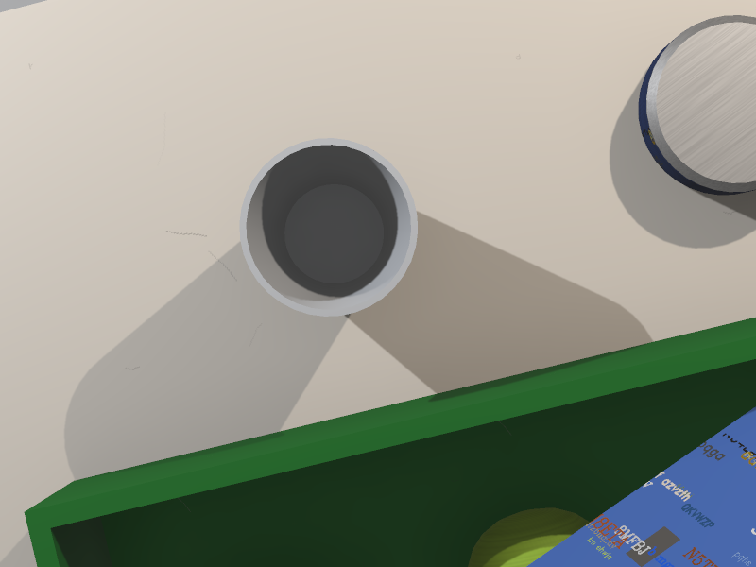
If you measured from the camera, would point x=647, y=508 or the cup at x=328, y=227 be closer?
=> point x=647, y=508
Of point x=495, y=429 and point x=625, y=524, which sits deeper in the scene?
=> point x=495, y=429
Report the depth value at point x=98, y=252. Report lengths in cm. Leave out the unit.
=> 86.0
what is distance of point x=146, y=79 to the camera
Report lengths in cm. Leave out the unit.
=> 86.1
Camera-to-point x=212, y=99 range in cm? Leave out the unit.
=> 86.1
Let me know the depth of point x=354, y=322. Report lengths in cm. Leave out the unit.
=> 86.0
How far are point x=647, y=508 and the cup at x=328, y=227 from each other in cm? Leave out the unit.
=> 22.2
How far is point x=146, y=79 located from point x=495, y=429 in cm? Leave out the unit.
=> 24.6
